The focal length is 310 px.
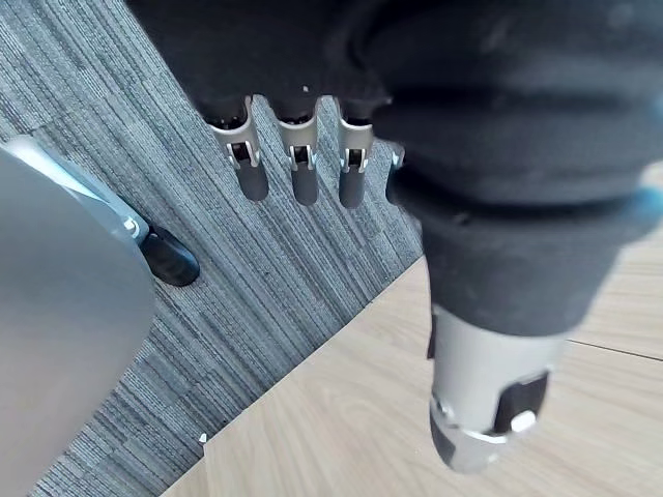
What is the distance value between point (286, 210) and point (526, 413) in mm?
618

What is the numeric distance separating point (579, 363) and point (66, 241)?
16.57 inches

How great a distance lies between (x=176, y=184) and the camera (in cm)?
55.7

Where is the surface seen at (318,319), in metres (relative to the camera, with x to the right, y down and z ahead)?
(-0.051, 0.135, 0.690)

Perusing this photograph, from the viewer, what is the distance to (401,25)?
0.130 feet

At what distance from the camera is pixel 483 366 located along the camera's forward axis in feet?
0.190

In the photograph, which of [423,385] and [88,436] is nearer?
[423,385]

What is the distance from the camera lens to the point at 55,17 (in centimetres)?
47.4

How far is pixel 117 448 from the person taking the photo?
20.53 inches

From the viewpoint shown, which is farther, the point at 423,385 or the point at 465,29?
the point at 423,385

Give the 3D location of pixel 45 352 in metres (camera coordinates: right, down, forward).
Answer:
(-0.101, 0.032, 0.107)

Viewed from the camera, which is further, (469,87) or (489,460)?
(489,460)

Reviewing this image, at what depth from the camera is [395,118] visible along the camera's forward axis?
0.152 ft

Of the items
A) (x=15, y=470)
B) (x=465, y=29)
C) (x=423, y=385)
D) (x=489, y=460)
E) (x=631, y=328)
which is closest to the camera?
(x=465, y=29)

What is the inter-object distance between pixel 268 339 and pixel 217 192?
0.304 meters

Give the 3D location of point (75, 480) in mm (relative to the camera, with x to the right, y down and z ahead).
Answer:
(-424, 355, 495)

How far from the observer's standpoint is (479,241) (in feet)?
0.136

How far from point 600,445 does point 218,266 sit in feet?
1.877

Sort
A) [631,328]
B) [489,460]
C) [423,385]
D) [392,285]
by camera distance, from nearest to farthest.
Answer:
[489,460]
[631,328]
[423,385]
[392,285]

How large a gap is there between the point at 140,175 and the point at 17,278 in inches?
20.40

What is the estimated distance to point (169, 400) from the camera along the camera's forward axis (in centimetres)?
55.7

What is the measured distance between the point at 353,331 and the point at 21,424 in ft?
1.889

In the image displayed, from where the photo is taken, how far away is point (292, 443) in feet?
1.515
